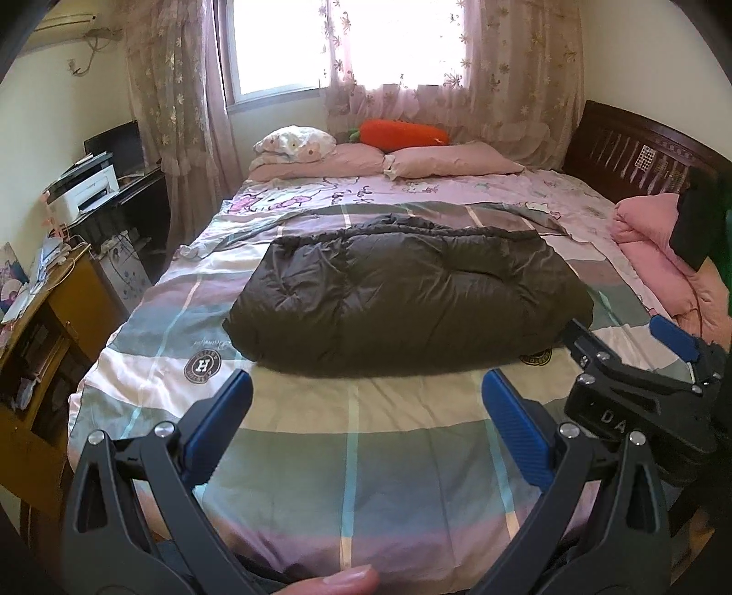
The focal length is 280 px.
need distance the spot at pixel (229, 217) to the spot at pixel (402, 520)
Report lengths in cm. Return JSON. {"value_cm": 104.4}
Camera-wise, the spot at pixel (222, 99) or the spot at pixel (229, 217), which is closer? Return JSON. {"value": "spot at pixel (229, 217)"}
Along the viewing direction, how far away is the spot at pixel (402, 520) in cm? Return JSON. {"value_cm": 25.5}
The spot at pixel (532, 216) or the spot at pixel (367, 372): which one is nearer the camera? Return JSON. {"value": "spot at pixel (367, 372)"}
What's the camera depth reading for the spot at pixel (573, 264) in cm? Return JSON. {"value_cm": 62.3}
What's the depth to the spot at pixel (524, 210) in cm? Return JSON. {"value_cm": 86.8}
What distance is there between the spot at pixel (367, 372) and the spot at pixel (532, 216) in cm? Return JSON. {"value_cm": 81.5}
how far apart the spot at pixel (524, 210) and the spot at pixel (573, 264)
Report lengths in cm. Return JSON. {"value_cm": 32.8}
